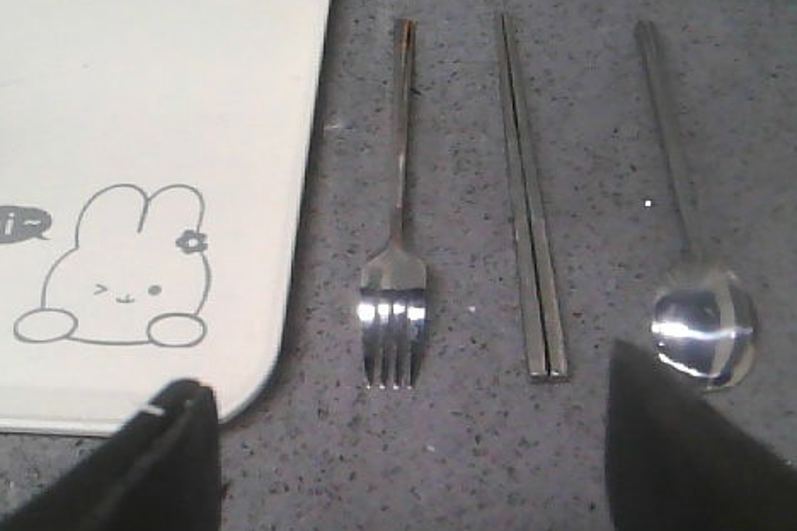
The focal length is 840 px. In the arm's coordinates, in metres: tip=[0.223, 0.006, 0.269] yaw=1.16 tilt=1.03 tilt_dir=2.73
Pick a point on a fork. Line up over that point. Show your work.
Fork: at (394, 278)
Going straight down, the gripper lands: below the picture
Gap right in the picture ≈ -0.007 m
Gap up in the picture ≈ 0.124 m
Picture right, in the arm's axes = (cos(yaw), sin(yaw)) = (cos(1.16), sin(1.16)) = (0.399, 0.917)
Picture up, in the arm's axes = (-sin(yaw), cos(yaw)) = (-0.917, 0.399)
Move = gap right × picture right + gap up × picture up = -0.007 × (0.399, 0.917) + 0.124 × (-0.917, 0.399) = (-0.117, 0.043) m
New position = tip + move = (0.223, 0.006) + (-0.117, 0.043) = (0.106, 0.049) m
Length of the move = √((-0.117)² + 0.043²) = 0.125 m
Lined up already (within 0.02 m)? 0.125 ≥ 0.02, so no
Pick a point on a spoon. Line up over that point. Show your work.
Spoon: at (704, 315)
Going straight down, the gripper lands: below the picture
Gap right in the picture ≈ 0.105 m
Gap up in the picture ≈ 0.109 m
Picture right, in the arm's axes = (cos(yaw), sin(yaw)) = (cos(1.16), sin(1.16)) = (0.399, 0.917)
Picture up, in the arm's axes = (-sin(yaw), cos(yaw)) = (-0.917, 0.399)
Move = gap right × picture right + gap up × picture up = 0.105 × (0.399, 0.917) + 0.109 × (-0.917, 0.399) = (-0.058, 0.140) m
New position = tip + move = (0.223, 0.006) + (-0.058, 0.140) = (0.165, 0.146) m
Length of the move = √((-0.058)² + 0.140²) = 0.152 m
Lined up already (within 0.02 m)? 0.152 ≥ 0.02, so no
